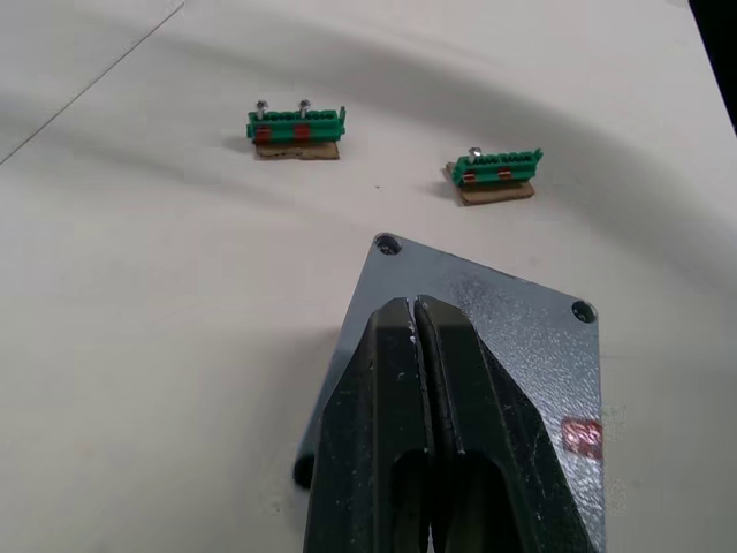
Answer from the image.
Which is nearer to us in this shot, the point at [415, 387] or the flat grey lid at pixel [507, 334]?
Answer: The point at [415, 387].
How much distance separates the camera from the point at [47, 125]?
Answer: 22.2 cm.
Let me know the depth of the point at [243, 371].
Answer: 16.2 cm.
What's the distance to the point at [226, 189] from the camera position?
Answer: 21.8 cm.
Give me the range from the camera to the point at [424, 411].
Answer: 6.2 cm.
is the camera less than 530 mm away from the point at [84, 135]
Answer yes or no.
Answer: Yes.
